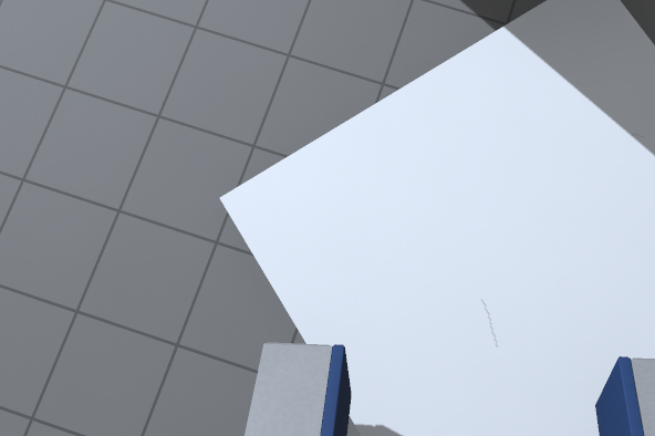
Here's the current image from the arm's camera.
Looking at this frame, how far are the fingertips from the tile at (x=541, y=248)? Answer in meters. About 0.034 metres
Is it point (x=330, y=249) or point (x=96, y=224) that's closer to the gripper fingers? Point (x=330, y=249)
